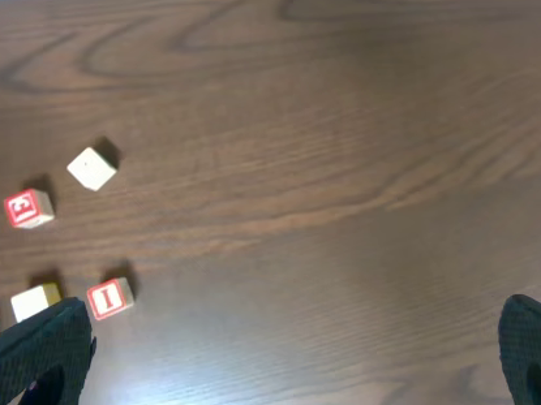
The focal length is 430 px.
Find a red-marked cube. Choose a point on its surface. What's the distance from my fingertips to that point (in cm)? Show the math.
Where the fingertips would meet: pixel (288, 329), depth ~ 9.5 cm
Red-marked cube: pixel (28, 206), depth ~ 42.1 cm
Forward = object depth - fingertip depth = 42.1 - 9.5 = 32.6 cm
Right of the fingertips ~ -26.2 cm
Down from the fingertips ~ -0.2 cm
Straight-line distance = sqrt(forward**2 + right**2 + down**2) = sqrt(32.6**2 + (-26.2)**2 + (-0.2)**2) = 41.8 cm
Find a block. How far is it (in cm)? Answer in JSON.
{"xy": [22, 300], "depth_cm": 40.5}
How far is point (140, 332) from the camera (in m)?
0.433
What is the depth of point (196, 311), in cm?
44.0
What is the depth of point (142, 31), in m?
0.495
